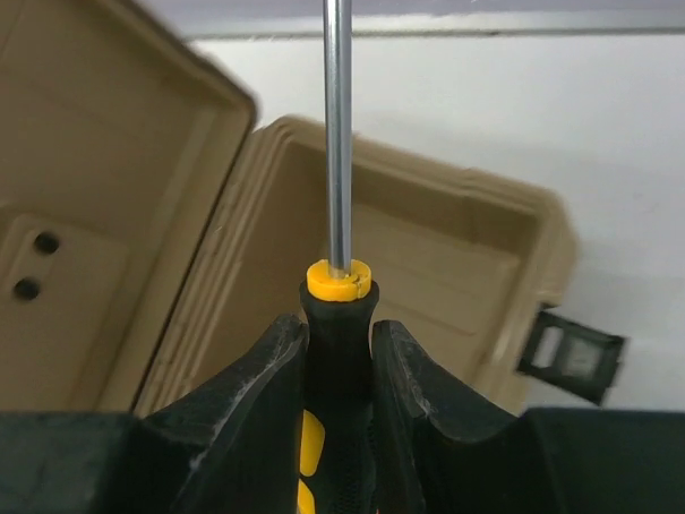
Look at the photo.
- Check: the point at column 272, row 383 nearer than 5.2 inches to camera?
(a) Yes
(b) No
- a
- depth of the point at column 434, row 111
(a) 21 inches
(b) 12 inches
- a
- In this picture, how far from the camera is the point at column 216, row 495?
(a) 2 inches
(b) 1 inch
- a
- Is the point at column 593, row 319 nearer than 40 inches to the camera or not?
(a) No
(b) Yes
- b
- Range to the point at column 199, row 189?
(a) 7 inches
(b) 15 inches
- b
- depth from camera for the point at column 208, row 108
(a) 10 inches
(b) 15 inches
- b
